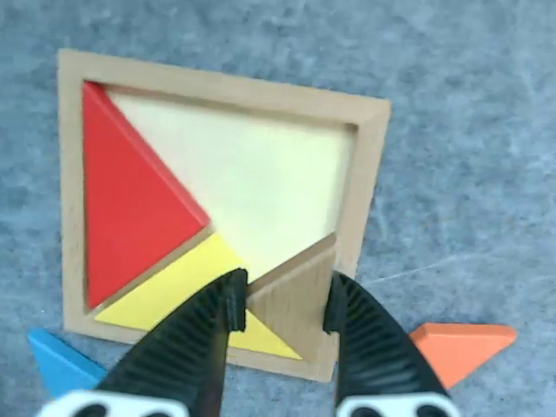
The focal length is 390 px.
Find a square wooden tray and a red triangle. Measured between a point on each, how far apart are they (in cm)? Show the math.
Square wooden tray: at (218, 87), depth ≈ 14.0 cm
Red triangle: at (131, 200), depth ≈ 15.2 cm
Gap across the image ≈ 5.4 cm
Depth gap = 15.2 - 14.0 = 1.2 cm
Straight-line distance = √(gap across the image² + depth gap²) = √(5.4² + 1.2²) = 5.5 cm
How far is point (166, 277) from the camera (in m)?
0.159
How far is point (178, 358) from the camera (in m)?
0.086
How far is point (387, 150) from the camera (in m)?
0.148
